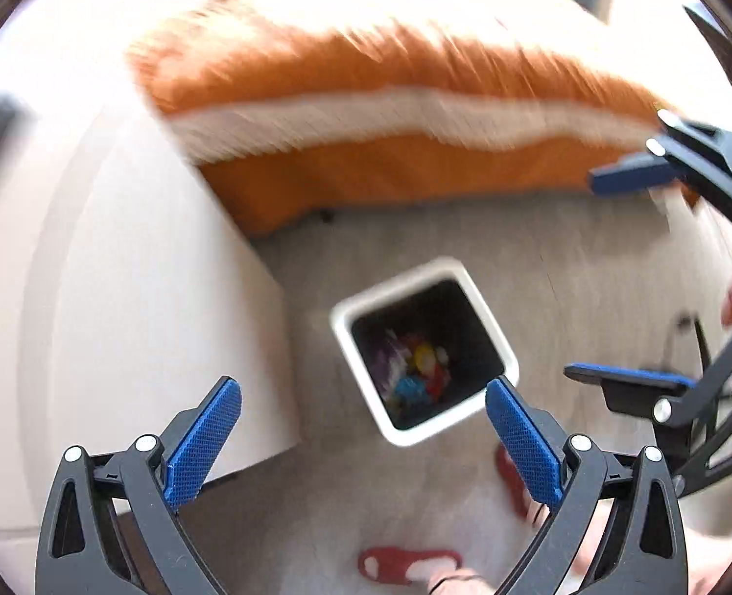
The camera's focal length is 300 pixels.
**Give me the range from the camera to the white cabinet at pixel x=138, y=290. Give it in centimeters. Roughly is fine. Leave out the unit.**
18

**the surface at x=197, y=239 vs the white square trash bin at pixel x=360, y=322, which is further away**
white square trash bin at pixel x=360, y=322

**In terms of depth, which comes first from the camera: the surface at x=554, y=341 or the surface at x=250, y=447?**
surface at x=250, y=447

**distance from camera to the surface at x=298, y=104 in centimeters? Roughly is fine. Leave out the unit.**
36

**Distance, the white square trash bin at pixel x=360, y=322 to the white cabinet at pixel x=138, y=290 in centimeters? Roughly is fine. Leave out the unit.**
31

